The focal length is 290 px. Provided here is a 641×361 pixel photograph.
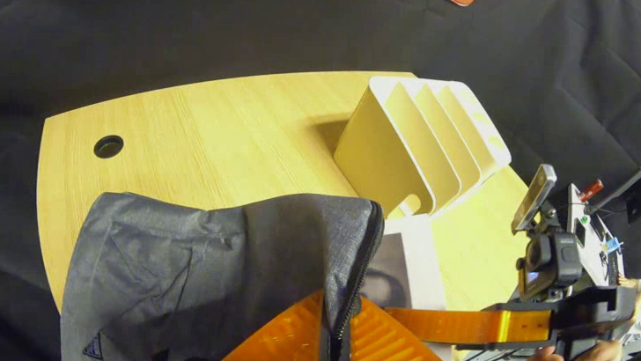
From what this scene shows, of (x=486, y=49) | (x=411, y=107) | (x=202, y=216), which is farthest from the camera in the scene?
(x=486, y=49)

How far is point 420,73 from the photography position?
3.293ft

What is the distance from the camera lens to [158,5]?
0.324 metres

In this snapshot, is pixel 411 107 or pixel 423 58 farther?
pixel 423 58

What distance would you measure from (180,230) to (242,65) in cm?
45.9

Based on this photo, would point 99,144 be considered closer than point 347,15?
Yes

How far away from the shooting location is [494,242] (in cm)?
57.6

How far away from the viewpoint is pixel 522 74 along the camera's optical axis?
832mm

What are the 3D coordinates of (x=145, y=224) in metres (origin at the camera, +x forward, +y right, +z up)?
(0.315, -0.230, -0.063)

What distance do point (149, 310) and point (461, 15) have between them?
1.125 meters

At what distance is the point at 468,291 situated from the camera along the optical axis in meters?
0.463

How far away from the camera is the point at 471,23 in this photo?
752 mm

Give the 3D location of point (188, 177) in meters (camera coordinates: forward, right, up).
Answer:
(0.432, -0.219, 0.007)

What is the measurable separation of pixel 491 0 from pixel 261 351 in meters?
1.108

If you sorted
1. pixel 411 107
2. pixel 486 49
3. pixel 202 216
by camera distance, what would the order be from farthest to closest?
pixel 486 49 → pixel 411 107 → pixel 202 216

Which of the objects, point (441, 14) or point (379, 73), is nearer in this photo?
point (441, 14)

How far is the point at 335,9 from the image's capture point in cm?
53.5

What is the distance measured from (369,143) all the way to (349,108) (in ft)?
0.899

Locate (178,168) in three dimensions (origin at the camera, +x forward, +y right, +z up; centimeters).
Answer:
(43.6, -24.2, 2.4)

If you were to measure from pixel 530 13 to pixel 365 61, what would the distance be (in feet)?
2.247

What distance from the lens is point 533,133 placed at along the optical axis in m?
0.974

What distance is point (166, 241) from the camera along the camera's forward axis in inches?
12.47

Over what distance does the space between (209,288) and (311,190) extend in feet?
0.870
